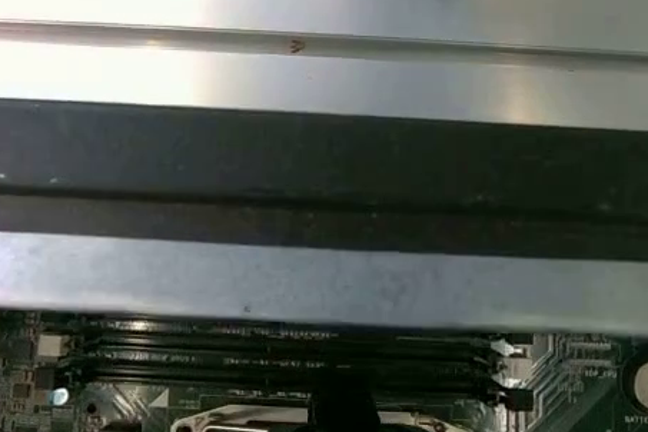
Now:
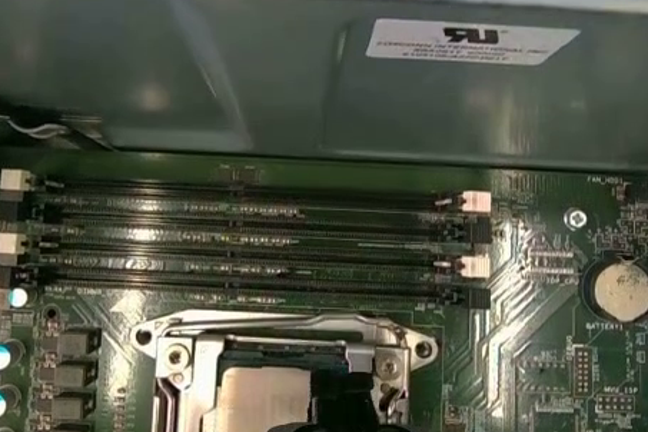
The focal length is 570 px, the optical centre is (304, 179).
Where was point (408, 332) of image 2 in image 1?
[448, 427]
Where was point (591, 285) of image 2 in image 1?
[630, 380]
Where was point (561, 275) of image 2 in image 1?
[599, 367]
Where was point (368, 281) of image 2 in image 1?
[407, 375]
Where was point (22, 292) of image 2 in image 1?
[63, 391]
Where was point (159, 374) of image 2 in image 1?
out of view
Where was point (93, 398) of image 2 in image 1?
out of view
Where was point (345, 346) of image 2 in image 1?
out of view
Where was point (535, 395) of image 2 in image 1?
out of view
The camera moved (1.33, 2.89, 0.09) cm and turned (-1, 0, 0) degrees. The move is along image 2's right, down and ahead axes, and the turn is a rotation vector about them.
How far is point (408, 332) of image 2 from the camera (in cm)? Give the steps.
Match in image 1: (448, 427)
Lens distortion: small
With the camera's turn undone = (448, 427) rotated by (1, 0, 0) degrees = (447, 415)
Shift in y = 415 - 332 = 83 px
Pixels from centre = 415 - 179 = 236 px
Depth = (focal length * move down - pixels from centre * move ahead) / shift = (570 * 2.89 - 236 * 0.09) / 83 = (1647.3 - 21.24) / 83 = 1626.06 / 83 = 19.6 cm
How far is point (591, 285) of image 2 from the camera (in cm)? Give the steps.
Match in image 1: (630, 380)
Lens distortion: small
With the camera's turn undone = (630, 380) rotated by (1, 0, 0) degrees = (628, 369)
Shift in y = 369 - 285 = 84 px
Pixels from centre = 369 - 179 = 190 px
Depth = (focal length * move down - pixels from centre * move ahead) / shift = (570 * 2.89 - 190 * 0.09) / 84 = (1647.3 - 17.1) / 84 = 1630.2 / 84 = 19.4 cm
